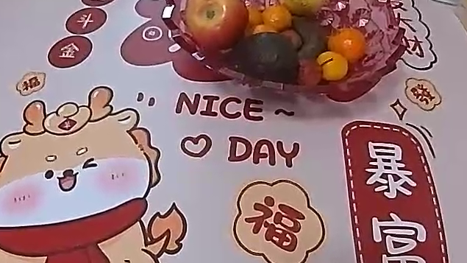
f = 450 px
> If you index the photo as a matrix with rows counted from the top, does the apple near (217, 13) sit in an earlier row than the dark avocado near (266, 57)?
Yes
> If you scatter-plot the objects' pixel coordinates on matplotlib's default y-up axes without inverting them, which of the apple or the dark avocado is plotted lower?
The apple
